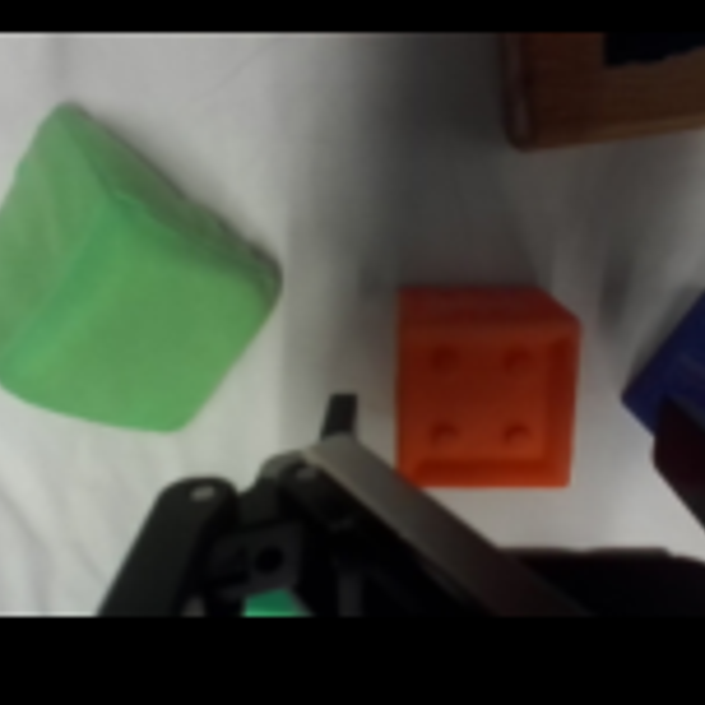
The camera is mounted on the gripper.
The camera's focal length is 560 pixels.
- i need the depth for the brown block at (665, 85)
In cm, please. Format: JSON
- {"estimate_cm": 15.4}
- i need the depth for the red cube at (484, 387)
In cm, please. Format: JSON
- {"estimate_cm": 17.2}
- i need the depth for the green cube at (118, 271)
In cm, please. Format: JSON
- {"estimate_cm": 17.3}
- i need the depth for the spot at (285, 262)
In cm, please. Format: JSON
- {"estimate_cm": 21.4}
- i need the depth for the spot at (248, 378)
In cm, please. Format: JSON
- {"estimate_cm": 22.8}
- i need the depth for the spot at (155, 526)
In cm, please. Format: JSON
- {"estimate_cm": 9.5}
